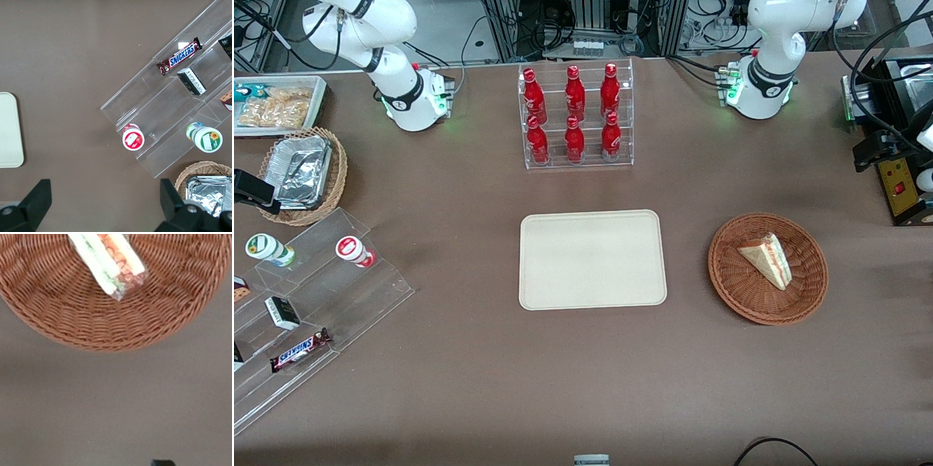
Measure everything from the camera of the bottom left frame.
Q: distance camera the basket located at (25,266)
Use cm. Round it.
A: 58 centimetres
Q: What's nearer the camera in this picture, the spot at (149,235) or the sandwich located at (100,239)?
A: The sandwich located at (100,239)
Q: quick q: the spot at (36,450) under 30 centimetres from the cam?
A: No
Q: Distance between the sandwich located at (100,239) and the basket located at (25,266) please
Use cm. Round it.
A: 13 centimetres
